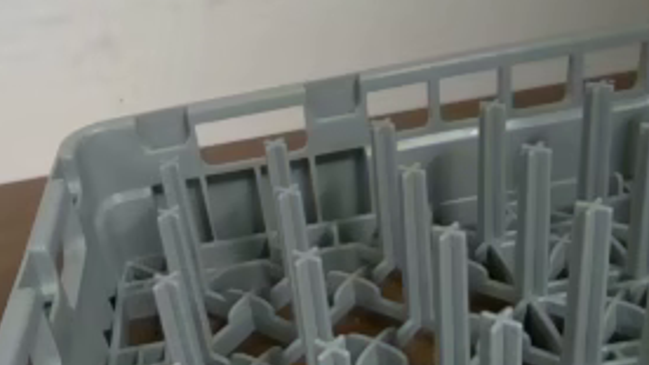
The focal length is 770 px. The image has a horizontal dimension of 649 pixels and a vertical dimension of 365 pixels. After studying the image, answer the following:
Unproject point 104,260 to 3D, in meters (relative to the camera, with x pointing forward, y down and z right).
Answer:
(0.408, 0.043, -0.121)

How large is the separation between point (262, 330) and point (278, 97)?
0.128m

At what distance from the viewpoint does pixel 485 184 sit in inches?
16.27

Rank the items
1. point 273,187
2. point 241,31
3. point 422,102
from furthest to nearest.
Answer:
point 241,31 → point 422,102 → point 273,187

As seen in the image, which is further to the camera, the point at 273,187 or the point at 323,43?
the point at 323,43

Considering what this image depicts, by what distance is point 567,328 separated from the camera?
1.064ft

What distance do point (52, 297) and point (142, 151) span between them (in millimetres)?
142

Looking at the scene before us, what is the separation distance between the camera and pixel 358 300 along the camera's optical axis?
393 mm

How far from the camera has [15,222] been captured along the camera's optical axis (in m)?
0.544

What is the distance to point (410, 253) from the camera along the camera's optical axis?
1.164 feet

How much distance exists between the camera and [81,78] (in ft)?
1.927

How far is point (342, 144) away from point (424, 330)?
0.120m

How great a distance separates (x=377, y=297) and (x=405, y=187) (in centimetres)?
7.4

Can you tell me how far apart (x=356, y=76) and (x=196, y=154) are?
0.323 ft

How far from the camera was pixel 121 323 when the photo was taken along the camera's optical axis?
393 mm

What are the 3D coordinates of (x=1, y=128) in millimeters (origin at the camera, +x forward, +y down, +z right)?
(592, -45, -263)

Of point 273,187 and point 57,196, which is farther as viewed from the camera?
point 273,187

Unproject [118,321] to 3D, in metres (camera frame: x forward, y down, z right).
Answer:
(0.393, 0.074, -0.110)

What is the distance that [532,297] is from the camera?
37.3 cm

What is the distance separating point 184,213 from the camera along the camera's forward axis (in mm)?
421

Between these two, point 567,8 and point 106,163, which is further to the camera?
point 567,8

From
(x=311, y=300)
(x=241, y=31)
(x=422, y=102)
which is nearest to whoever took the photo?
(x=311, y=300)

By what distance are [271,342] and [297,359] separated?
22mm
